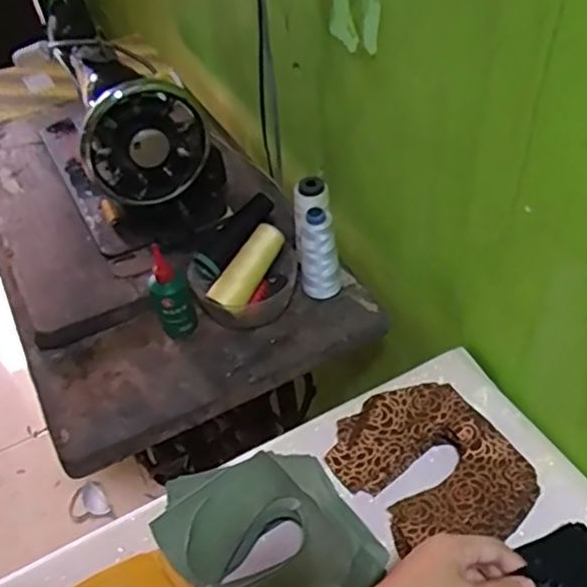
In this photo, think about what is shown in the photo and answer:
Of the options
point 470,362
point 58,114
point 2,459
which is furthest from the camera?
point 2,459

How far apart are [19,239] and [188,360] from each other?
31.0 cm

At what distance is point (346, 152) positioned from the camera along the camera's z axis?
782 mm

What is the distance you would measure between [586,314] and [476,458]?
6.24 inches

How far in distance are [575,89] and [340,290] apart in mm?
377

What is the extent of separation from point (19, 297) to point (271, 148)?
380mm

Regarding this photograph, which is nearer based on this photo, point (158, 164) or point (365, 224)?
point (158, 164)

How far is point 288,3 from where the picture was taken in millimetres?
751

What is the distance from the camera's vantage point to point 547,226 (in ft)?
1.64

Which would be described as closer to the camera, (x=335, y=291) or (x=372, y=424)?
(x=372, y=424)

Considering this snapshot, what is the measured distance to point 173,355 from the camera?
71.7 cm

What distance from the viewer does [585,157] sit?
17.27 inches

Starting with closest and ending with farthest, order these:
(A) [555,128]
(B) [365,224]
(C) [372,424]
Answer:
(A) [555,128] → (C) [372,424] → (B) [365,224]

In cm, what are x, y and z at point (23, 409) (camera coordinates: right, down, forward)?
(-65.7, 28.6, 153.9)

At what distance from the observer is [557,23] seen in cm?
42.1

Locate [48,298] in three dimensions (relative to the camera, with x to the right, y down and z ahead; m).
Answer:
(-0.296, 0.008, 0.777)

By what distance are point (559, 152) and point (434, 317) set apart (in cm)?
28.8

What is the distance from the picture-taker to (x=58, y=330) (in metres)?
0.74

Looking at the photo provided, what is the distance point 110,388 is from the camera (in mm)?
695

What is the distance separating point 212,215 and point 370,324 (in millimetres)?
267

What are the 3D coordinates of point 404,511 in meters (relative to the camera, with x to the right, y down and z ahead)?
(0.097, 0.191, 0.532)

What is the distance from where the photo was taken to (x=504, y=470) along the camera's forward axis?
0.54m

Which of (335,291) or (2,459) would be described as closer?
(335,291)
